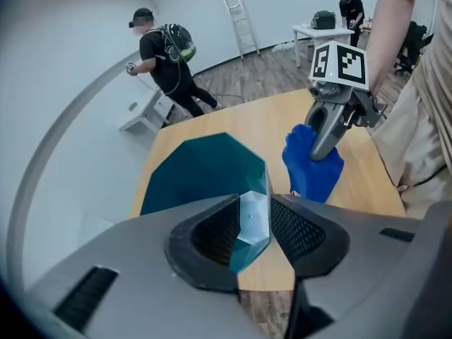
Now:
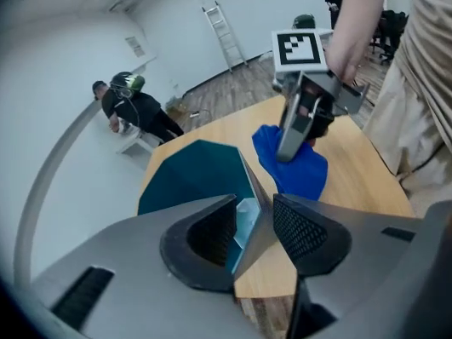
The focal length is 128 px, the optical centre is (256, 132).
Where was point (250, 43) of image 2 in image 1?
[265, 32]
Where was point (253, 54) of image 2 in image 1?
[266, 44]
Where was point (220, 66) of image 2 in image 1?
[231, 52]
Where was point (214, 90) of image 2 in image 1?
[223, 76]
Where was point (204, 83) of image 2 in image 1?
[214, 67]
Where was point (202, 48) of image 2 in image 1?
[215, 31]
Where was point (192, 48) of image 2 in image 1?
[205, 30]
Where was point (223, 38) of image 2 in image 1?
[238, 24]
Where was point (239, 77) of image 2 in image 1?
[250, 66]
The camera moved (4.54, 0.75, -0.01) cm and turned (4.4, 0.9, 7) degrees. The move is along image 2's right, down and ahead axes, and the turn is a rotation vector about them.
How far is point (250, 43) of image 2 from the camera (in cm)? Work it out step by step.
Match in image 1: (265, 32)
Lens distortion: too large to triangulate
Depth ≈ 329.6 cm
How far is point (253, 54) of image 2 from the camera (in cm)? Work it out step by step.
Match in image 1: (266, 44)
Lens distortion: too large to triangulate
Depth ≈ 353.0 cm
